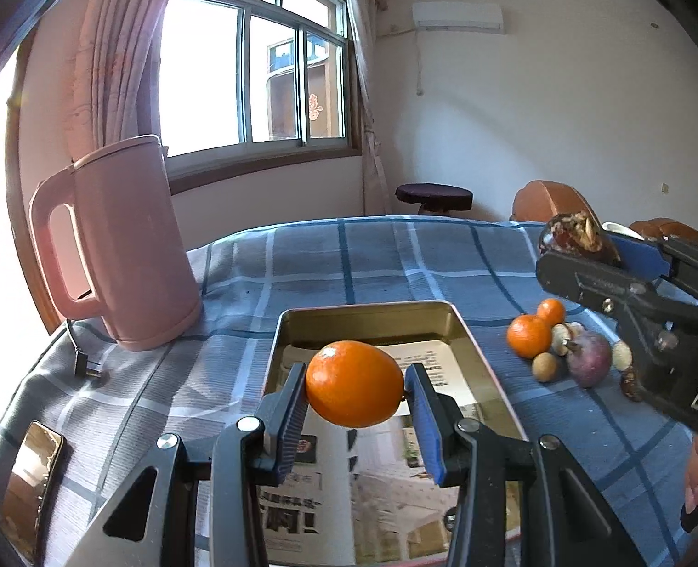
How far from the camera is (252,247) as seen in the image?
0.393 meters

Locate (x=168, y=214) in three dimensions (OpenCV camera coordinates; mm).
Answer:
(-208, -82, 272)

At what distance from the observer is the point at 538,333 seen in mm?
215

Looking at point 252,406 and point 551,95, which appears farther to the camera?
point 551,95

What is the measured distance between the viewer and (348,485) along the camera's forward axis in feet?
0.460

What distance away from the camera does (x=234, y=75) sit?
1.092 m

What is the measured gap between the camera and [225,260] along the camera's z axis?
1.274ft

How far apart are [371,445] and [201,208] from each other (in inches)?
46.90

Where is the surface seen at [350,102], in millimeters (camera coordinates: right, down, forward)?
(7, -1538, 2047)

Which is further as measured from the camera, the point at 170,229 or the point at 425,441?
the point at 170,229

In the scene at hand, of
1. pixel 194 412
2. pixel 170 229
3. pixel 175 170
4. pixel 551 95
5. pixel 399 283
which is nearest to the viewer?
pixel 194 412

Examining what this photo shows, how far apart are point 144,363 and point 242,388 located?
131 mm

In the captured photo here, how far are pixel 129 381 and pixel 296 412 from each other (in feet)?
0.806

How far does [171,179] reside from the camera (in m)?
0.899

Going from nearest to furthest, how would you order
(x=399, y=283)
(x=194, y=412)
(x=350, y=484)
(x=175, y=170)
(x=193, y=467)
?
(x=193, y=467), (x=350, y=484), (x=194, y=412), (x=399, y=283), (x=175, y=170)

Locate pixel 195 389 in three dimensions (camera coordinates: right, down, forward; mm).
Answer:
(-137, 92, 212)

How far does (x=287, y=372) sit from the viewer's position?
22.5cm

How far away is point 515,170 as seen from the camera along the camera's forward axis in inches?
80.04

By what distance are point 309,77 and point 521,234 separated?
1995mm

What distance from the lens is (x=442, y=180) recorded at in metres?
2.401

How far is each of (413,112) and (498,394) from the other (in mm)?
2690

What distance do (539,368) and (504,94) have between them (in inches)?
102.08

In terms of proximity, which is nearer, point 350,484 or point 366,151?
point 350,484
